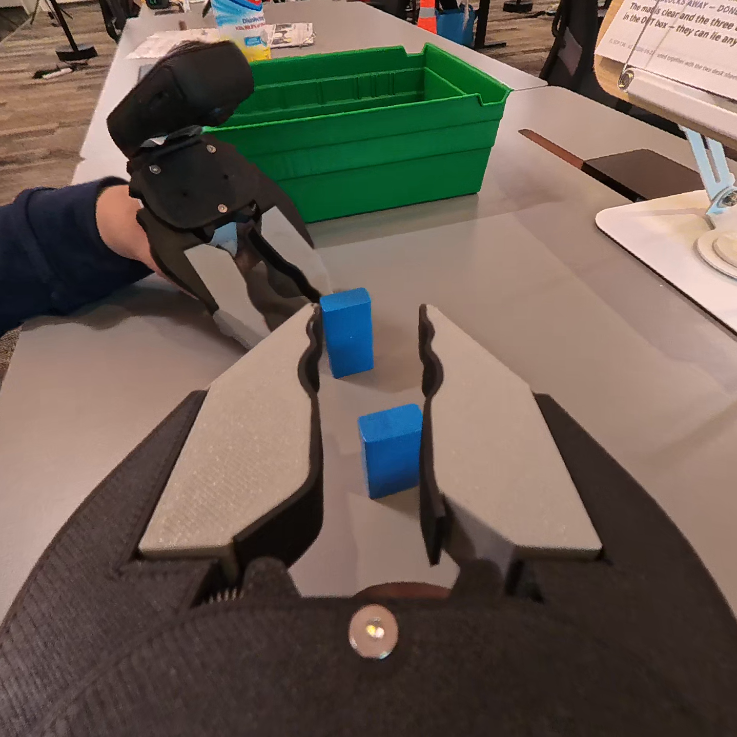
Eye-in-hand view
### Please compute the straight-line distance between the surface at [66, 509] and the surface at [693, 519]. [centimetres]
around 33.3 cm

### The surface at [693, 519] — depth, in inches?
around 8.5 in

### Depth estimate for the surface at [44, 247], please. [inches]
around 12.1 in

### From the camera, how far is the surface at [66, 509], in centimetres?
around 23.3 cm

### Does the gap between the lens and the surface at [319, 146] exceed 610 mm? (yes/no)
no

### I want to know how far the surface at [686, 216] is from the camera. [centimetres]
around 39.2 cm

